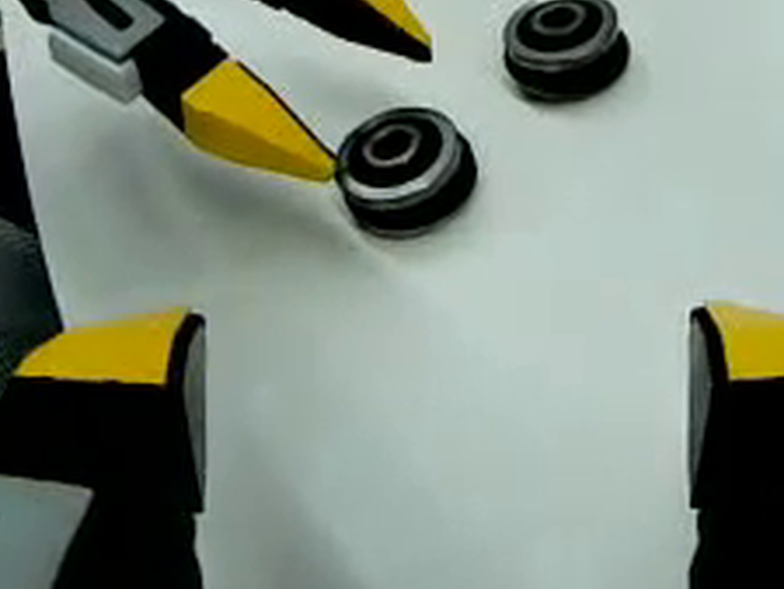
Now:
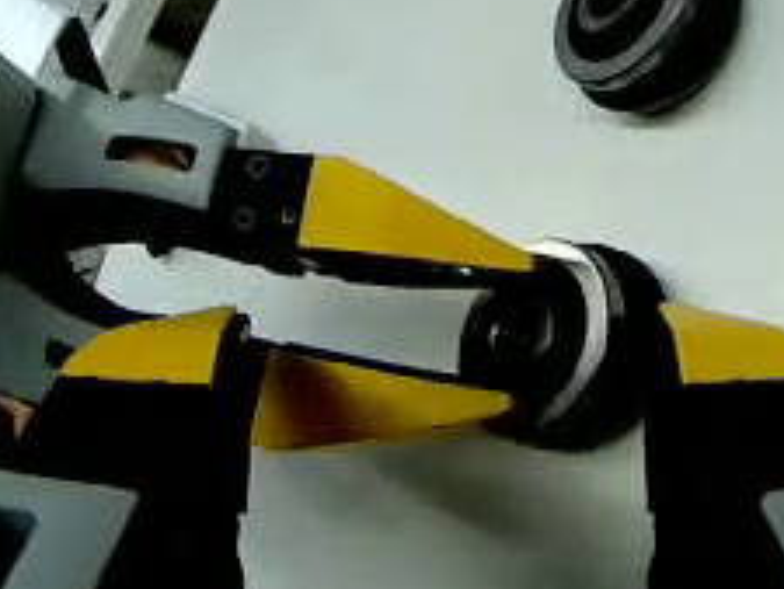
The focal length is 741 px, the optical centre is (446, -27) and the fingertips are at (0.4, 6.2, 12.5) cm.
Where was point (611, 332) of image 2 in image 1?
[434, 184]
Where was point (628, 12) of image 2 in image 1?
[561, 35]
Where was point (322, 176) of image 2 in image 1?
out of view
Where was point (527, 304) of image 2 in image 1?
[408, 133]
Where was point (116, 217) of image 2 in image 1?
out of view
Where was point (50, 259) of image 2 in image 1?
out of view
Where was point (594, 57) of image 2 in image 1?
[525, 42]
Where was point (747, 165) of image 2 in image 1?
[562, 152]
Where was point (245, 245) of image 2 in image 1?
out of view
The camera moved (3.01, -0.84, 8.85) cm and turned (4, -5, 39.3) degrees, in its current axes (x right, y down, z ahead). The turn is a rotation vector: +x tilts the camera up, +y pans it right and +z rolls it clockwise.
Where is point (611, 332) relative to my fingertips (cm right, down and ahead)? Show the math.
Same point in image 1: (434, 184)
Lens distortion: too large to triangulate
Depth by eye ≈ 11.6 cm
Right of the camera ≈ 2.9 cm
Down from the camera ≈ 6.3 cm
From the fingertips = (right, down, depth) − fingertips = (2.9, 6.3, 11.6) − (0.4, 6.2, 12.5) = (2.5, 0.1, -0.9) cm
Between the fingers? maybe
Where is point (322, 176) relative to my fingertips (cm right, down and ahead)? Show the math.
Same point in image 1: out of view, so can't triangulate
Depth by eye ≈ 14.5 cm
Right of the camera = (x − centre x) × depth ÷ focal length = (322 − 446) × 14.5 ÷ 741 = -2.4 cm
Down from the camera = (y − centre y) × depth ÷ focal length = (176 − (-27)) × 14.5 ÷ 741 = 4.0 cm
From the fingertips = (right, down, depth) − fingertips = (-2.4, 4.0, 14.5) − (0.4, 6.2, 12.5) = (-2.8, -2.2, 2.0) cm
Between the fingers? no
